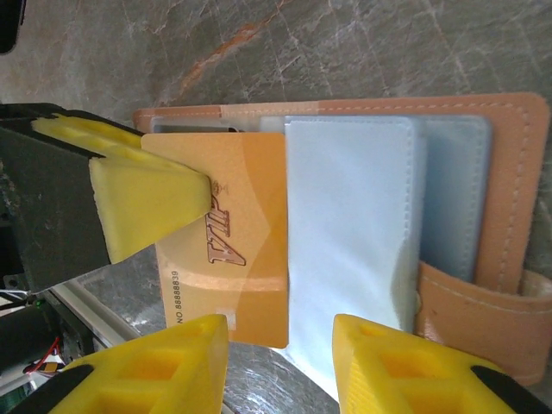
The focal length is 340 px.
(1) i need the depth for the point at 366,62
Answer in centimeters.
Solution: 9.7cm
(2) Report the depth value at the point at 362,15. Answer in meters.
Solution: 0.094m
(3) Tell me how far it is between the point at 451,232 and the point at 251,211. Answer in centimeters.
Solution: 6.5cm
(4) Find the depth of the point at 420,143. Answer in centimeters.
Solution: 8.0cm
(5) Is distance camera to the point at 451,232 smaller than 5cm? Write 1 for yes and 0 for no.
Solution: 0
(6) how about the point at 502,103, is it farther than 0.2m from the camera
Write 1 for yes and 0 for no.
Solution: 0
